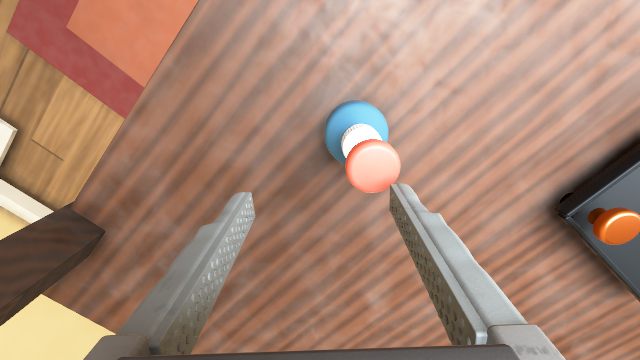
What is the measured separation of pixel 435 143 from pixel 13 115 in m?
1.517

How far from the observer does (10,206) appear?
109.1cm

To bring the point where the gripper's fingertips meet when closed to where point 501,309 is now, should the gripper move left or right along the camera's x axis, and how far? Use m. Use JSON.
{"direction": "right", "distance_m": 0.048}

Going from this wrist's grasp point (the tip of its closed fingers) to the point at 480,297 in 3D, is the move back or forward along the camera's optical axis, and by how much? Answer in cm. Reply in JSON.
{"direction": "back", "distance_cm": 8.8}

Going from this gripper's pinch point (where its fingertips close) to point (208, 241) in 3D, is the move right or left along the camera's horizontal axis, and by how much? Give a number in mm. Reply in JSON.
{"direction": "left", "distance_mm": 47}

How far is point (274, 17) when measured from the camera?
0.248 meters

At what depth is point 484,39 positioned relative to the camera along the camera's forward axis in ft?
0.829

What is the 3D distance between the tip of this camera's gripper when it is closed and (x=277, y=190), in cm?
14.8

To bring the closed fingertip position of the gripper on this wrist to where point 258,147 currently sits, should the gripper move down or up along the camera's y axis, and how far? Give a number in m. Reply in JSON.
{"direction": "up", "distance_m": 0.046}

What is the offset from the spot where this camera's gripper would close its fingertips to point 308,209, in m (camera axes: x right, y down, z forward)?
(-0.013, 0.021, 0.148)

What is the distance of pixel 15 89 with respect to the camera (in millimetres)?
1039

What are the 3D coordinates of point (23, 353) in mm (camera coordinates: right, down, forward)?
(-894, 523, 852)

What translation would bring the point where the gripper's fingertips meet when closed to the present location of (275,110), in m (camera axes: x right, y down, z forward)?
(-0.044, -0.080, 0.109)

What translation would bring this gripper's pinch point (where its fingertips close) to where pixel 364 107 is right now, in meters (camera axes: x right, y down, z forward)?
(0.039, -0.076, 0.082)

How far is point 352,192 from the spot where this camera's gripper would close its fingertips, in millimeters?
144

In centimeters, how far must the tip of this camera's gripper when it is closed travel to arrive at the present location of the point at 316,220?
15.7

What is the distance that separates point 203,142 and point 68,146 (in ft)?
3.955

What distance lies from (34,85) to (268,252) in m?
1.278

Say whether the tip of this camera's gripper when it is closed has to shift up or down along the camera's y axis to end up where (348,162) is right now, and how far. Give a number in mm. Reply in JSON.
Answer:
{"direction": "up", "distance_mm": 23}

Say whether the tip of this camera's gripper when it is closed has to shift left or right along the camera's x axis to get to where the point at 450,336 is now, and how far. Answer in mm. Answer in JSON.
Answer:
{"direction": "right", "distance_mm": 39}
